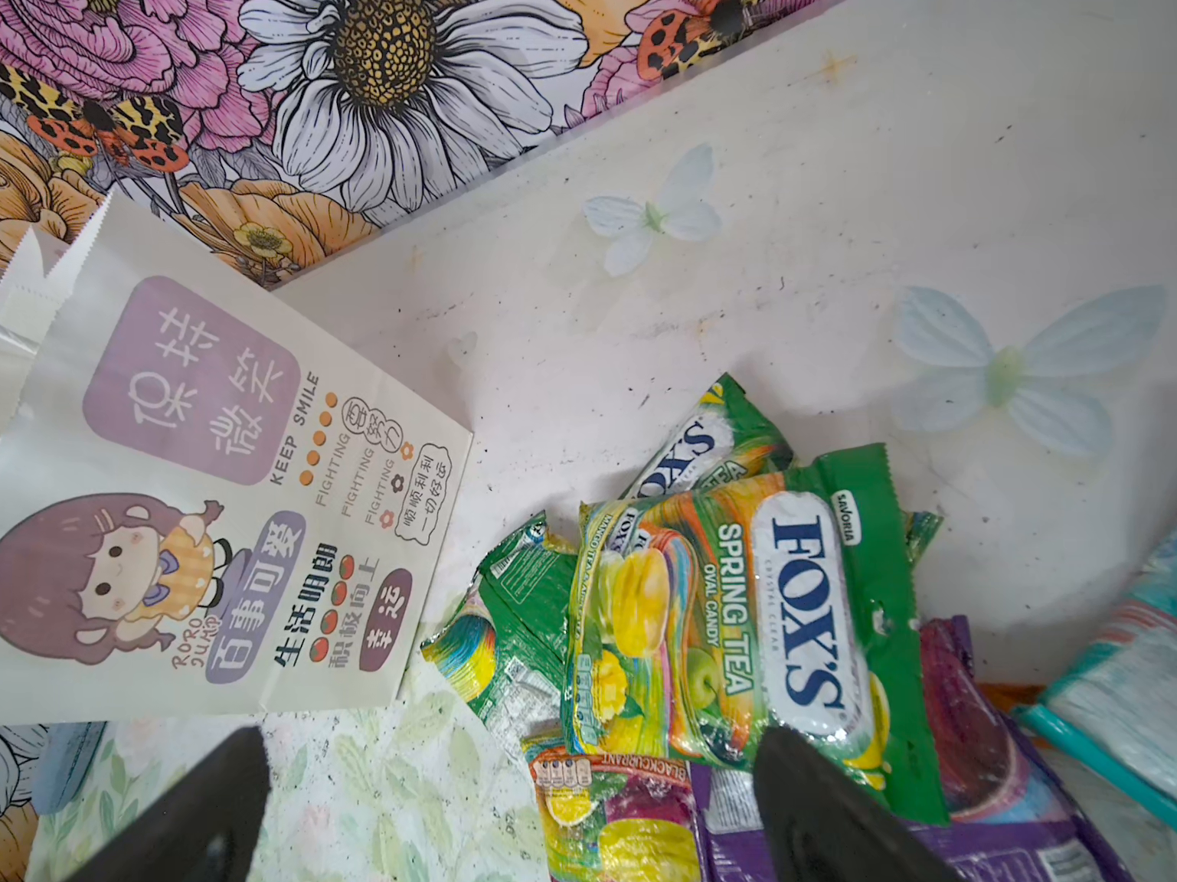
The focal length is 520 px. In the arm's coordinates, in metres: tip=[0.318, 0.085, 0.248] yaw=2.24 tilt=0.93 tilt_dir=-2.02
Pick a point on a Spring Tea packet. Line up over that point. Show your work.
Spring Tea packet: pixel (745, 612)
Spot straight below the gripper: (701, 694)
Offset right in the image ≈ 0.023 m
Offset up in the image ≈ 0.032 m
Image right, in the arm's axes = (cos(yaw), sin(yaw)) = (cos(2.24), sin(2.24)) = (-0.620, 0.784)
Image up, in the arm's axes = (-sin(yaw), cos(yaw)) = (-0.784, -0.620)
Move = offset right * image right + offset up * image up = 0.023 * (-0.620, 0.784) + 0.032 * (-0.784, -0.620) = (-0.039, -0.002) m
New position = tip + move = (0.318, 0.085) + (-0.039, -0.002) = (0.279, 0.083) m
Distance to move = sqrt((-0.039)^2 + (-0.002)^2) = 0.039 m
Lined up already (within 0.02 m)? 0.039 >= 0.02, so no
